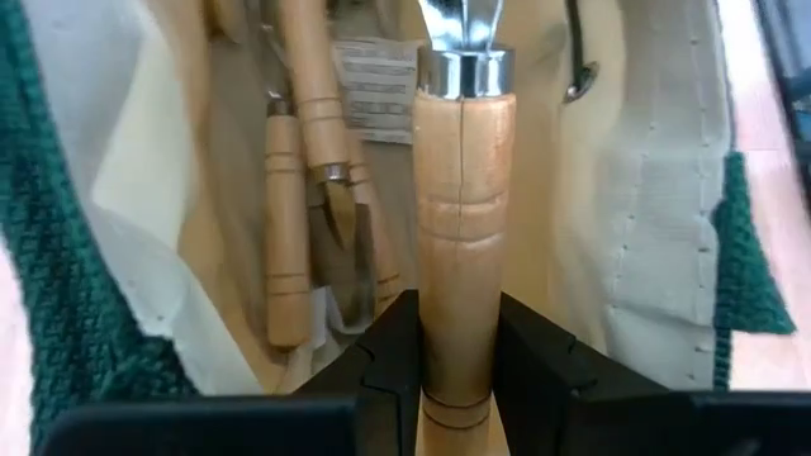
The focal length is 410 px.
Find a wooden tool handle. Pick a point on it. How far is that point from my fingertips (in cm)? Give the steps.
Where the fingertips would meet: pixel (447, 303), depth ~ 11.0 cm
Wooden tool handle: pixel (285, 242), depth ~ 15.9 cm
Forward = object depth - fingertip depth = 15.9 - 11.0 = 4.9 cm
Right of the fingertips ~ -5.8 cm
Down from the fingertips ~ -1.5 cm
Distance = sqrt(forward**2 + right**2 + down**2) = sqrt(4.9**2 + (-5.8)**2 + (-1.5)**2) = 7.7 cm
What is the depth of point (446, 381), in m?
0.087
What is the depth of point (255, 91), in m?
0.182
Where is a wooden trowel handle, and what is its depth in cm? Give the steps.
Position in the image: (325, 127)
Edges: (293, 85), (337, 78)
Apparent span = sqrt((337 - 293)**2 + (85 - 78)**2) = 45 px
True span ~ 1.7 cm
Distance = focal length * true span / apparent span = 410 * 1.7 / 45 = 15.5 cm
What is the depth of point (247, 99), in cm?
18.0
